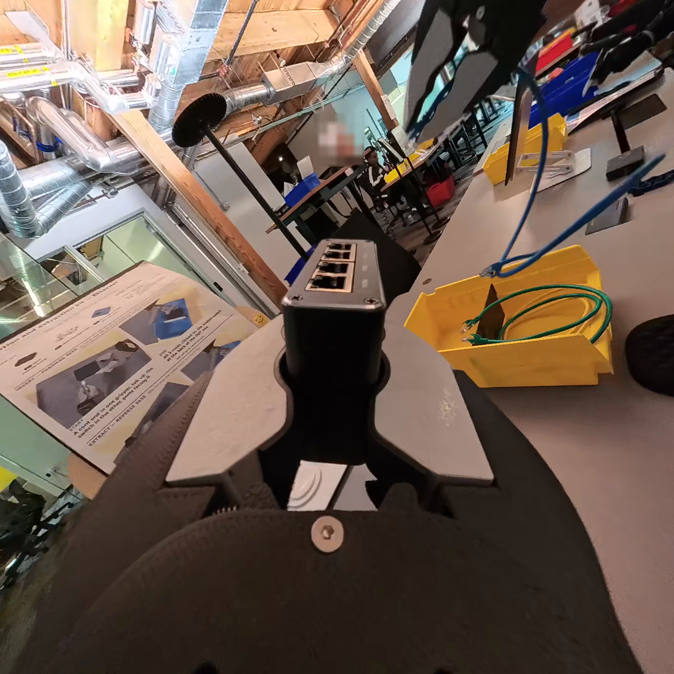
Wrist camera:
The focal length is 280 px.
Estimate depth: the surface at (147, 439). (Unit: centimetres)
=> It's about 7.1 cm away.
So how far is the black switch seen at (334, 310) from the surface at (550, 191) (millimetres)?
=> I get 1223 mm.
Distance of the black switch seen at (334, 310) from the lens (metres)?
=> Approximately 0.075 m.
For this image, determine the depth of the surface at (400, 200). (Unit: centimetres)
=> Maybe 463.8 cm.
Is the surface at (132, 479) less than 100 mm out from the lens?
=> yes
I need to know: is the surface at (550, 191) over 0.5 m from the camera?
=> yes
